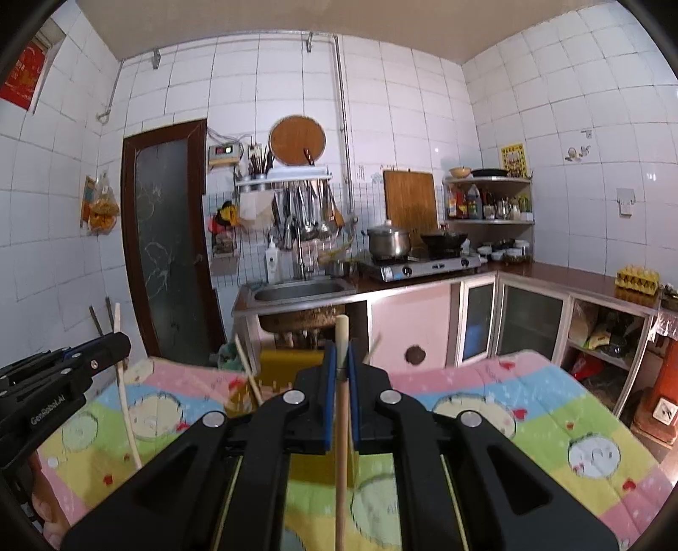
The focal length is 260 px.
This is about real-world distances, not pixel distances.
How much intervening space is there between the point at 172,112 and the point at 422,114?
6.181 ft

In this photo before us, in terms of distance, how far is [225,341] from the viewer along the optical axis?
160.4 cm

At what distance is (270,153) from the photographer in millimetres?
1470

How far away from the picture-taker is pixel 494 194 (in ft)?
5.732

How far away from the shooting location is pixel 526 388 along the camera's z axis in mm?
367

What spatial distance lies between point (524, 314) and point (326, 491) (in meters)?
1.512

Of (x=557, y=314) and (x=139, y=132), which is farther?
(x=139, y=132)

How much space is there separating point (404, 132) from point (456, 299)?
4.239 feet

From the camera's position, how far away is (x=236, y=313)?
1037 millimetres

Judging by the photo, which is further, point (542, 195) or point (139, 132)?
point (542, 195)

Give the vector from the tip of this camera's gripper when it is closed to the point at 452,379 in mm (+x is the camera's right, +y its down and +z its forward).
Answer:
(220, 162, 322)

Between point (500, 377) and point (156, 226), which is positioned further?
point (156, 226)

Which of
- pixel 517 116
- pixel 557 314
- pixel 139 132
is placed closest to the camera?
pixel 557 314

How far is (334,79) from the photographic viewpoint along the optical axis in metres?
1.503

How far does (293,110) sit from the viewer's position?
4.833 ft

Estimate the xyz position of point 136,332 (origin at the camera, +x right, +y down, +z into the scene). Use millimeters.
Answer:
(-1432, 381, 1398)

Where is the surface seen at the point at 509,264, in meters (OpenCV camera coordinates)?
(1.205, -0.097, 1.583)

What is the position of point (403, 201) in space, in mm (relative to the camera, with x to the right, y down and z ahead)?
(452, -553, 1780)

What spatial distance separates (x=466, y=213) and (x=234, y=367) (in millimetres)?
1922

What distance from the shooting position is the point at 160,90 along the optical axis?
1143 millimetres

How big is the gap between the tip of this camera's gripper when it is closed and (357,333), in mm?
1191

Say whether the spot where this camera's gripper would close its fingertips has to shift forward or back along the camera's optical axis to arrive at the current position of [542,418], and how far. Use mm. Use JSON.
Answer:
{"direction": "forward", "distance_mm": 151}

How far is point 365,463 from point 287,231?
1.394 meters

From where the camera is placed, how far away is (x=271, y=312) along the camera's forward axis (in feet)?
3.495

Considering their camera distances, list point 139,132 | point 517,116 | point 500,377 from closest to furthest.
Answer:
1. point 500,377
2. point 139,132
3. point 517,116

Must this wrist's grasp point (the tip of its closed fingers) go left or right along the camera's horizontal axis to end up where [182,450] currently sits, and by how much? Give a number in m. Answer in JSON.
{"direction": "left", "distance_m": 0.042}

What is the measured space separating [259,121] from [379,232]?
1.072 m
